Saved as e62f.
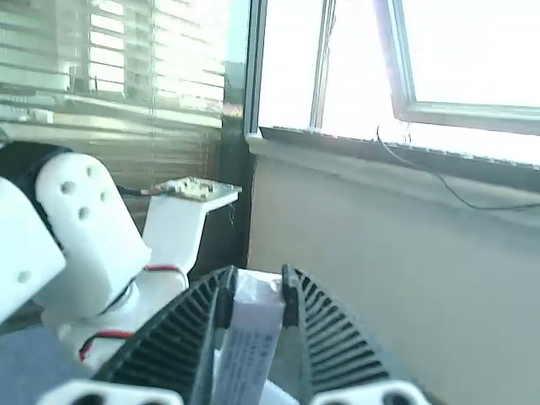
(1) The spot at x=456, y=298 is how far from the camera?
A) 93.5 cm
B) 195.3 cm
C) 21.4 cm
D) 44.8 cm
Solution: D)
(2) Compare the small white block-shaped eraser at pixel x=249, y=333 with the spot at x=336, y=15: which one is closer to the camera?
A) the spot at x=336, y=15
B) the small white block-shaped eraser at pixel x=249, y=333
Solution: B)
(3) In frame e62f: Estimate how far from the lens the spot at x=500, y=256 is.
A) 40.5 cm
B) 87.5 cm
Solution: A)
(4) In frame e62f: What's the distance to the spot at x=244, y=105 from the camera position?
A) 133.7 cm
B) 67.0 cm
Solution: B)
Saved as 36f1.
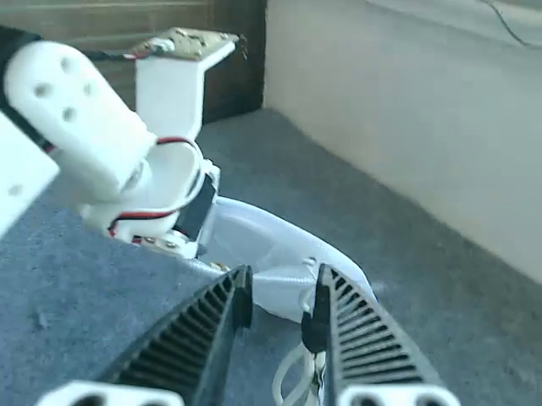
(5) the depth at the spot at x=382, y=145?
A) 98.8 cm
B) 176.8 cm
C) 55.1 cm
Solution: C)
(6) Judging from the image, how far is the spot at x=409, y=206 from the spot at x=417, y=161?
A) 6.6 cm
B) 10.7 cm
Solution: A)
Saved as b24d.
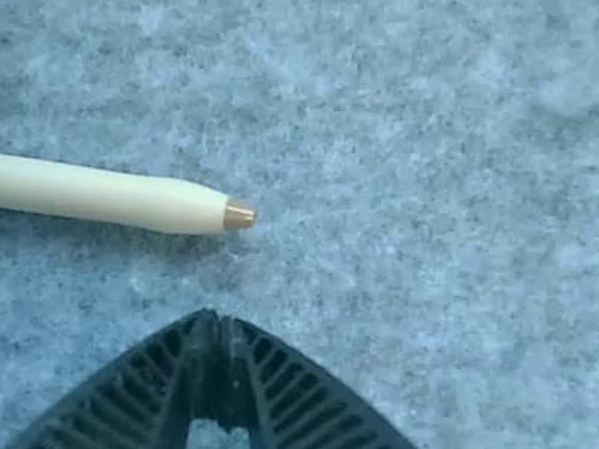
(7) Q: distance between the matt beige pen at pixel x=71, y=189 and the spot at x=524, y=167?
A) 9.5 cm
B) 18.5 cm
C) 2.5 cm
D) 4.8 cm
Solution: A)
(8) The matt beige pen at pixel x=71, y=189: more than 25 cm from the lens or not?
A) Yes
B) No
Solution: B)
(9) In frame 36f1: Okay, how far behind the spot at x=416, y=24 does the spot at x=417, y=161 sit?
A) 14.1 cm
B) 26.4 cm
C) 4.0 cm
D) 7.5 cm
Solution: D)
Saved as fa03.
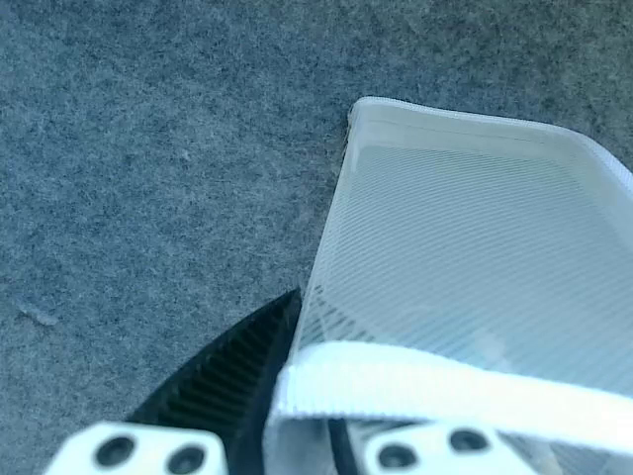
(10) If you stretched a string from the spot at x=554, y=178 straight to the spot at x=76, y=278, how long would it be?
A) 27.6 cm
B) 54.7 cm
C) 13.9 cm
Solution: A)
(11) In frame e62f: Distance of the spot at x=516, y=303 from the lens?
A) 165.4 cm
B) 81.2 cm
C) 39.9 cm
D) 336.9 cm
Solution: C)
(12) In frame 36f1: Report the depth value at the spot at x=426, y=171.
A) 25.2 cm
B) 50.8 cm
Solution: B)
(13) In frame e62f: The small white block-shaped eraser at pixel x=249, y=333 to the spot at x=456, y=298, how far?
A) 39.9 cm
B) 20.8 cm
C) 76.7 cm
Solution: A)
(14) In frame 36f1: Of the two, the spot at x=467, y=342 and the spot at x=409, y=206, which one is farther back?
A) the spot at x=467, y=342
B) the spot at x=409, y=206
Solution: B)
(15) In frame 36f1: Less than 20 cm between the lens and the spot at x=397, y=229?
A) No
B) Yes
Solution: A)
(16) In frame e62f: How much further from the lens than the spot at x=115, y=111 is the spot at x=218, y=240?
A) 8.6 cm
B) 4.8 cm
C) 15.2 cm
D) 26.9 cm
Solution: C)
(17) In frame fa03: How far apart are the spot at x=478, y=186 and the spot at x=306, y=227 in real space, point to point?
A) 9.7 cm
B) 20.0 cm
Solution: A)
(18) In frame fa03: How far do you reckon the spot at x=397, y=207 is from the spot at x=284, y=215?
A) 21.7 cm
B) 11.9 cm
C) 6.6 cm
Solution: C)
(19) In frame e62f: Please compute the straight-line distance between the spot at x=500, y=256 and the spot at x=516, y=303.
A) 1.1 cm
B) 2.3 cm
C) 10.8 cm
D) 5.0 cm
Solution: D)
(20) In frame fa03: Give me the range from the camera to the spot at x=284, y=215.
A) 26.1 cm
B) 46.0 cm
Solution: A)
